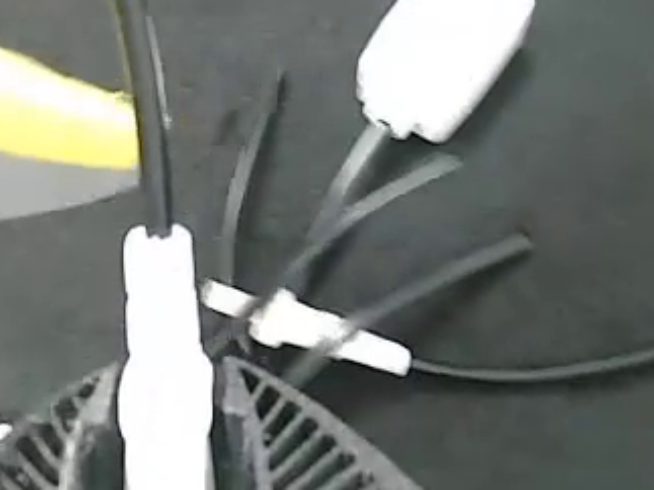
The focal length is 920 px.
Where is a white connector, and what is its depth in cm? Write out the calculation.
Position in the image: (444, 41)
Endpoints: (389, 12), (492, 84)
Span in the image = √((492 - 389)² + (84 - 12)²) = 126 px
True span ≈ 3.6 cm
Distance = focal length × true span / span in the image = 920 × 3.6 / 126 = 26.3 cm
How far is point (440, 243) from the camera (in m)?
0.255
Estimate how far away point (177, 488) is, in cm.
12.2
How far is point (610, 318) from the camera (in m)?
0.242
